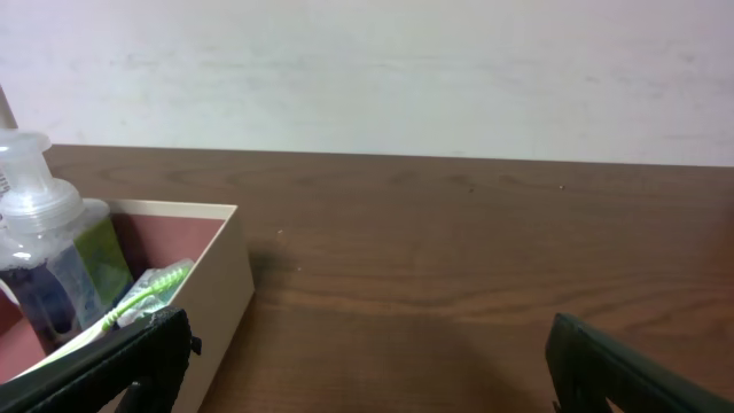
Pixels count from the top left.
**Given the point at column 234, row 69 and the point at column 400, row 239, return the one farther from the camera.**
The point at column 234, row 69 lies farther out.

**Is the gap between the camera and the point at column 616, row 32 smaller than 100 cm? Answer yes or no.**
yes

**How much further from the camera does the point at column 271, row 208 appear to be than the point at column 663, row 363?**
Close to 19.2 cm.

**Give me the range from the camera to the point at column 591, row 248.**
Approximately 39.8 cm.

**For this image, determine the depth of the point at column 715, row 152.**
Roughly 54.8 cm.

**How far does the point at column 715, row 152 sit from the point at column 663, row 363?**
44.9 cm or so.

